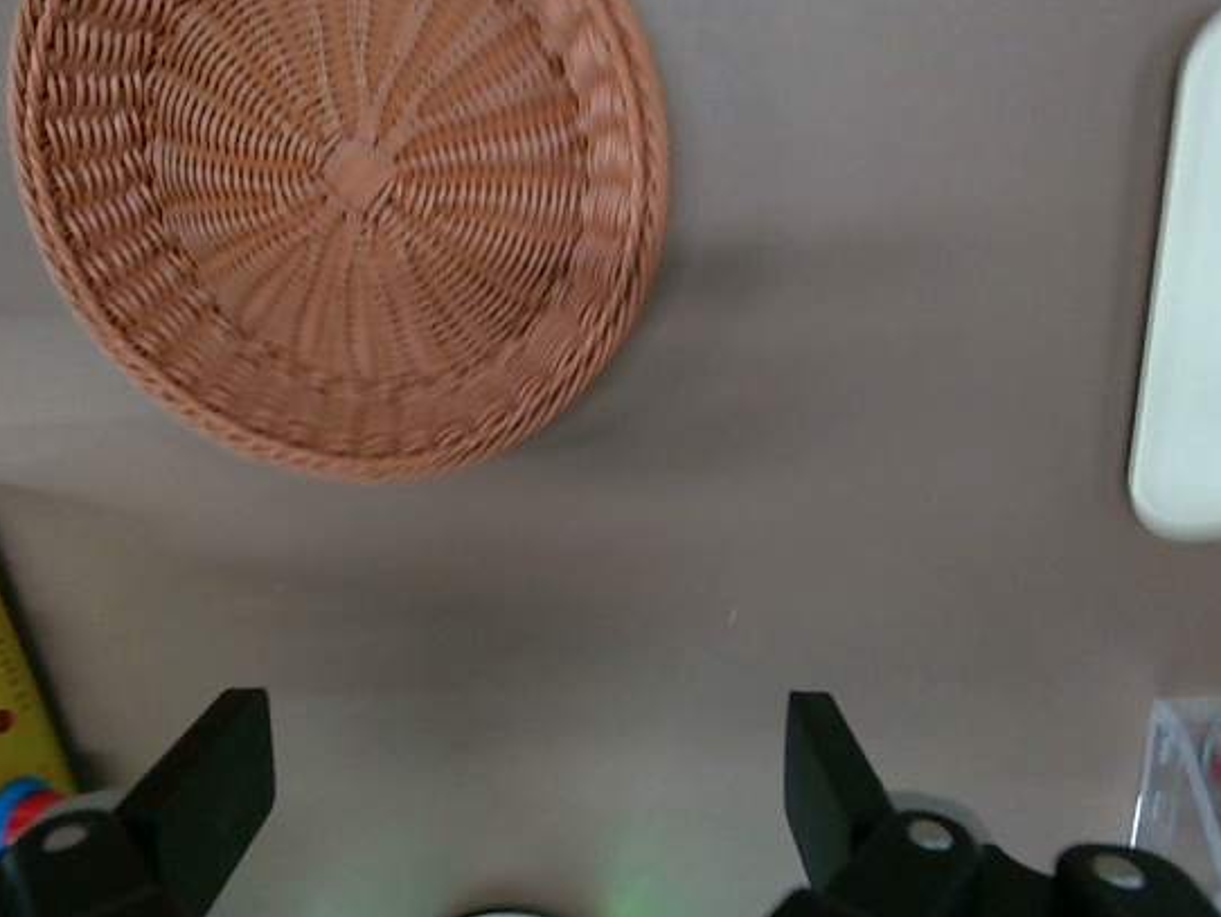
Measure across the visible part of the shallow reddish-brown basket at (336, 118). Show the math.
Physical size: about 28.9 cm
Edges: (19, 175), (667, 175)
Size in pixels = 667 - 19 = 648 px
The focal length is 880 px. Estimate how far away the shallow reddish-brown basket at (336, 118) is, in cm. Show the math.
Depth = focal length * physical size / size in pixels = 880 * 28.9 / 648 = 39.2 cm
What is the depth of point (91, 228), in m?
0.410
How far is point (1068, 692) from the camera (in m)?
0.528
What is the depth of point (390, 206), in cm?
42.6
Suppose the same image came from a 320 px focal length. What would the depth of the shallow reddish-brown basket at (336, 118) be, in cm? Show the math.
Depth = focal length * physical size / size in pixels = 320 * 28.9 / 648 = 14.3 cm
